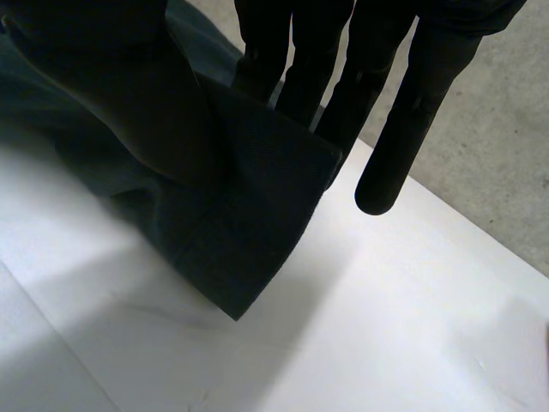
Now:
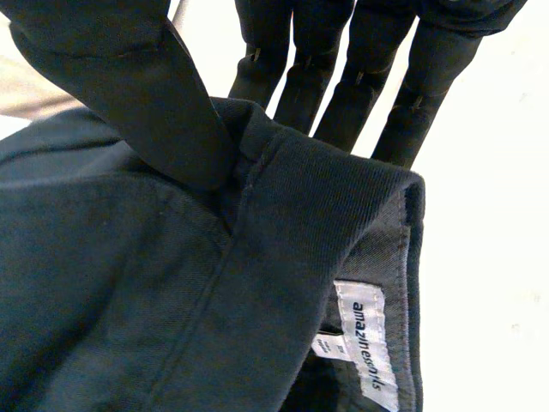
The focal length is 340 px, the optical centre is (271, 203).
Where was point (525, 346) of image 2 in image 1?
out of view
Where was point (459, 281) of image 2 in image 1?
[486, 136]
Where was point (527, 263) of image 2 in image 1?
out of view
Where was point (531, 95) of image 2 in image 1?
out of view
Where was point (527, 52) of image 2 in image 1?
out of view
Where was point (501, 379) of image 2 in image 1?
[525, 241]
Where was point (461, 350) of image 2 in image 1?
[482, 214]
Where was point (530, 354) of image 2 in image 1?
out of view
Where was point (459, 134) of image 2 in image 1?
out of view
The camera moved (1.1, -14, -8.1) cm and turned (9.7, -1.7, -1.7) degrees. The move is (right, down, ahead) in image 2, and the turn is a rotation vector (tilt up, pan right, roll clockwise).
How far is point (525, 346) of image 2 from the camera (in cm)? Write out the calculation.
Same point in image 1: out of view, so can't triangulate
Depth by eye ≈ 52.6 cm
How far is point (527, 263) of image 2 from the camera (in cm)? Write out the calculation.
Same point in image 1: out of view, so can't triangulate
Depth by eye ≈ 52.0 cm
